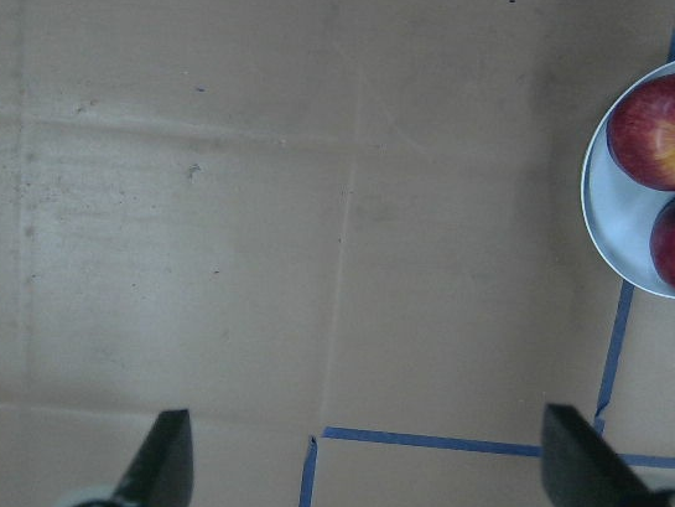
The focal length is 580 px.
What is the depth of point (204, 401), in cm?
47.5
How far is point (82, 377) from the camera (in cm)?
47.1
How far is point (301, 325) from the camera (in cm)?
46.5
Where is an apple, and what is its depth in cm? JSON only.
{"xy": [660, 127], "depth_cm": 37.3}
